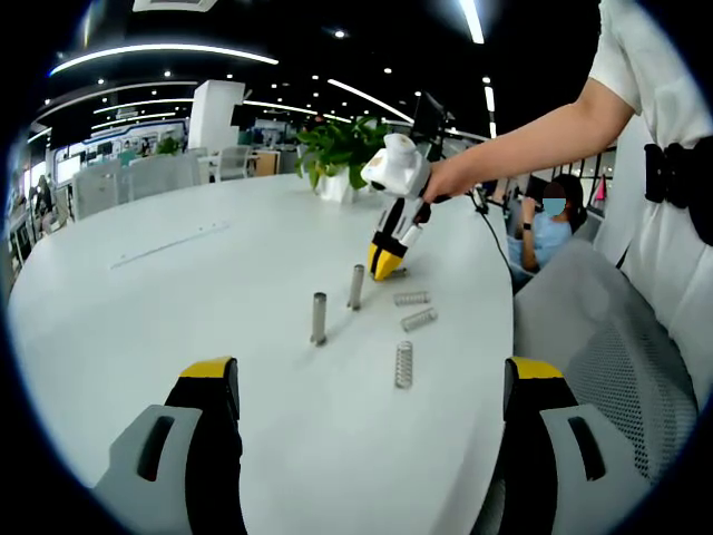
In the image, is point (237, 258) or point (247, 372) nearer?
point (247, 372)

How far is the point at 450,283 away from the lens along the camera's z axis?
38.6 centimetres

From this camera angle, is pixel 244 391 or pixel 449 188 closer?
pixel 244 391

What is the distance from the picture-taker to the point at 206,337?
0.198m

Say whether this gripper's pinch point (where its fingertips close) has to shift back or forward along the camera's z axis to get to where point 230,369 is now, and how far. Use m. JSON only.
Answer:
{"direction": "back", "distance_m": 0.035}

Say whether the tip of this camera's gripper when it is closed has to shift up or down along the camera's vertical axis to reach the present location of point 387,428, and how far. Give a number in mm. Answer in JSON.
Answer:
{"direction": "down", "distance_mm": 77}

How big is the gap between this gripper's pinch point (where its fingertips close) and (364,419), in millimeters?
83

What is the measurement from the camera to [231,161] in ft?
8.189

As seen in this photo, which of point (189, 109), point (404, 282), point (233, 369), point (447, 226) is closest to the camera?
point (233, 369)

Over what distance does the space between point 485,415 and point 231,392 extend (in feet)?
0.697

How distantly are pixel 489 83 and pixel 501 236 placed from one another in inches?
161.85

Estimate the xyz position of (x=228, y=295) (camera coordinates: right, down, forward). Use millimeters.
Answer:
(-176, 45, 265)

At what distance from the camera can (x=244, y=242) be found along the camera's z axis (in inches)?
16.02

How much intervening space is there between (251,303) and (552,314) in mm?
406

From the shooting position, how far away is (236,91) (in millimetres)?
4010

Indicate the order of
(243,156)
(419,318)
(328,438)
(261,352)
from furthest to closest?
(243,156) → (419,318) → (261,352) → (328,438)

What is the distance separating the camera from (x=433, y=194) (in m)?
0.304

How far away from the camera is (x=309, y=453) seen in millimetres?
125

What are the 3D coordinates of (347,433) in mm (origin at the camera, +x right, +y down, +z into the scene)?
(-15, 133, 147)

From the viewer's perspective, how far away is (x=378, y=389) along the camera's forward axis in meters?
0.190

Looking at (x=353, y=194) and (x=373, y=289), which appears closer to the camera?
(x=373, y=289)

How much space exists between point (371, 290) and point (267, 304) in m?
0.145

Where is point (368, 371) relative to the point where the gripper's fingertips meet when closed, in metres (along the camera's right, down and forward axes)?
(-0.001, 0.047, 0.092)

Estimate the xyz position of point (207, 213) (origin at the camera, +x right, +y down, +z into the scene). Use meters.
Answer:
(-0.422, -0.126, 0.519)

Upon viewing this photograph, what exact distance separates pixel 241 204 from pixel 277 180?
1.651 feet

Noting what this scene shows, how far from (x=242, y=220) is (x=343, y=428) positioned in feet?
1.675

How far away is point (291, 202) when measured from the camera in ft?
2.296
